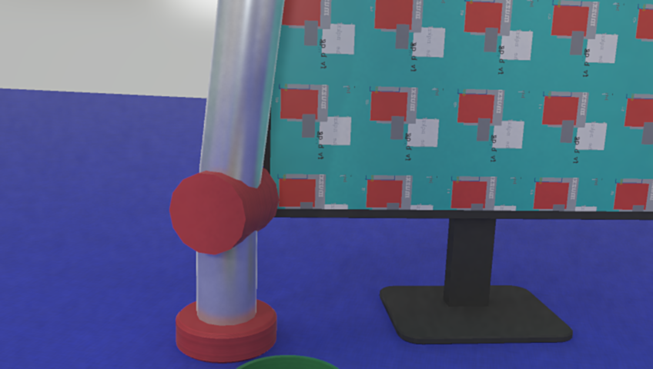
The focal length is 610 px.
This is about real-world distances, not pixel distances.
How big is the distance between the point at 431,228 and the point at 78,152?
132.6 cm

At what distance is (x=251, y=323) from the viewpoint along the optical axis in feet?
2.229

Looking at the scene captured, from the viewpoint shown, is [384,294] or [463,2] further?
[384,294]

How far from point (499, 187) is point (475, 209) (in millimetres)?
41

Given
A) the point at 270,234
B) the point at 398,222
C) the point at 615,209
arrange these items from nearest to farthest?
the point at 615,209
the point at 270,234
the point at 398,222

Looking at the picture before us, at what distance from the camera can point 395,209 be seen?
764mm

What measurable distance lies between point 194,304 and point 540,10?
54.5 cm

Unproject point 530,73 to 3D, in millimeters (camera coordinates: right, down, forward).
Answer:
(249, -136, 745)

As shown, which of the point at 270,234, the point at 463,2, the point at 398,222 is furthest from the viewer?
the point at 398,222

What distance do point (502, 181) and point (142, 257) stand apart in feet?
1.910

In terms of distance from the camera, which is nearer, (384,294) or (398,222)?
(384,294)

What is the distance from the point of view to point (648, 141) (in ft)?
2.552

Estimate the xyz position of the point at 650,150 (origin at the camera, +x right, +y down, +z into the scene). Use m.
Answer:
(0.415, -0.044, 0.781)

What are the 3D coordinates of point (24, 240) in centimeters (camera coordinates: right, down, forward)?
(-53.0, 9.8, 106.7)

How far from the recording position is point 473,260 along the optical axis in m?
0.799

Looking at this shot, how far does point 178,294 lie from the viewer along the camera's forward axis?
84.5 centimetres

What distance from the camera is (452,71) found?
73.6 cm

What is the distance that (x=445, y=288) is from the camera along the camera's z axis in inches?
32.38

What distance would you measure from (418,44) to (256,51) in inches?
8.49

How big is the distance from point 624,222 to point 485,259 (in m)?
0.689

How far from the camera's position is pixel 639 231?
49.70 inches

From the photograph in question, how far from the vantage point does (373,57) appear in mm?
723
